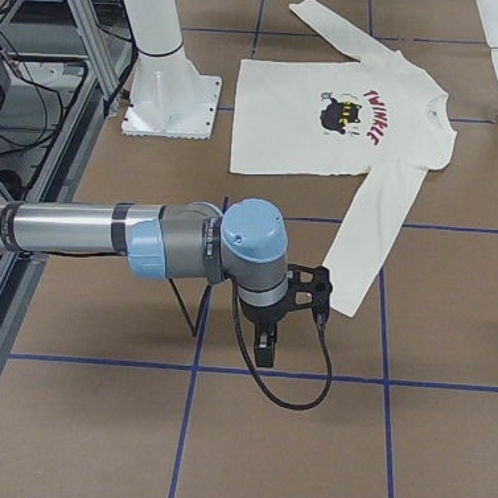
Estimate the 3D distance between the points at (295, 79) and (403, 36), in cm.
45.6
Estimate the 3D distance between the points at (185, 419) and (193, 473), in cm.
10.0
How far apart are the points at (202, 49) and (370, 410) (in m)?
1.271
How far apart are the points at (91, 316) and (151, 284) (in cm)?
14.4
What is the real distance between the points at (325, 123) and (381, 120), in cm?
16.7
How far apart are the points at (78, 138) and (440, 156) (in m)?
1.978
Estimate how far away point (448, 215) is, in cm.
125.7
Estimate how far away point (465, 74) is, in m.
1.585
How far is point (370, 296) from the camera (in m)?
1.123
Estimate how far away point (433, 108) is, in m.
1.484
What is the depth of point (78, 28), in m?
1.248
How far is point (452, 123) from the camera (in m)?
1.452
